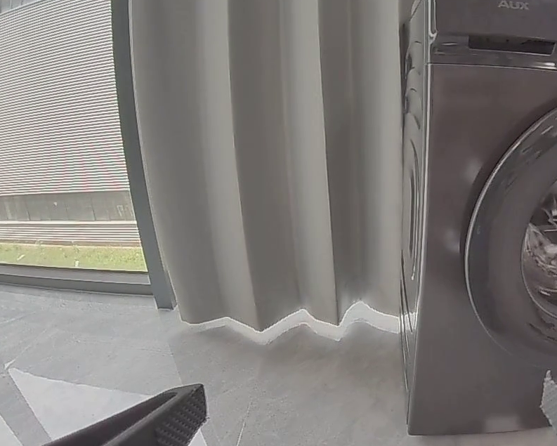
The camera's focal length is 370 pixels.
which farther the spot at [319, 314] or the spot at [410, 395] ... spot at [319, 314]
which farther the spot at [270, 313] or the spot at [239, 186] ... spot at [270, 313]
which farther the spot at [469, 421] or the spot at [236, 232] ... spot at [236, 232]
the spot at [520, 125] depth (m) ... 0.40
